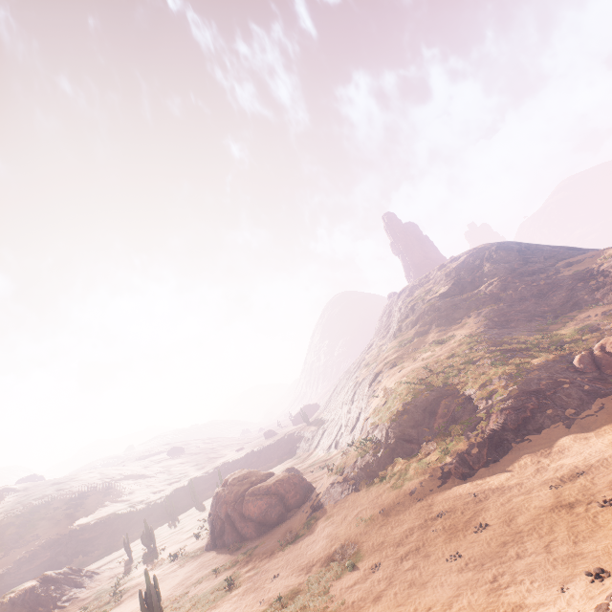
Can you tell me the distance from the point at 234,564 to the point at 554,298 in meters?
46.5

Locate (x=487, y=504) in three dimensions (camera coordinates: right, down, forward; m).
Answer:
(9.34, 10.22, 15.77)

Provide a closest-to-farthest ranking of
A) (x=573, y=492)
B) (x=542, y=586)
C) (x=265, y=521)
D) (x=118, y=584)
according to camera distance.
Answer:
(x=542, y=586), (x=573, y=492), (x=265, y=521), (x=118, y=584)

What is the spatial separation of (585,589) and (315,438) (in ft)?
180

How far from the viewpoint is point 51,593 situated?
30562mm

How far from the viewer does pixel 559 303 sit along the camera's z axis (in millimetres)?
39250

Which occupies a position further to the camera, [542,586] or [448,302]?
[448,302]

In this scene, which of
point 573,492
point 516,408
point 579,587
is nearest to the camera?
point 579,587

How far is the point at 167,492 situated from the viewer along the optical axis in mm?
63188

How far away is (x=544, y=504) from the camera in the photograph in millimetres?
13891

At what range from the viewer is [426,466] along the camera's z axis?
70.2ft

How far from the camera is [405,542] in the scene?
1555 centimetres

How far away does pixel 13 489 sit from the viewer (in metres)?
73.0

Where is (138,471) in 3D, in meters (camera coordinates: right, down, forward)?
(-43.22, 42.73, 78.81)

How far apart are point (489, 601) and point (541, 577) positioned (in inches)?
76.3

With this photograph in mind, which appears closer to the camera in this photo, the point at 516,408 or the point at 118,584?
the point at 516,408

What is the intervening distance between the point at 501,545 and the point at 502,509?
282cm

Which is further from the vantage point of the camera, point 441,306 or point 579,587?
point 441,306

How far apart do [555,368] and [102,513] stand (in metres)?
76.4

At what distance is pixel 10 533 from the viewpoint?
5509 centimetres

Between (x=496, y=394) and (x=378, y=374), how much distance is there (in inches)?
762

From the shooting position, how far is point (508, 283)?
160ft

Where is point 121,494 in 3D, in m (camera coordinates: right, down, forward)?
(-40.08, 41.12, 66.62)
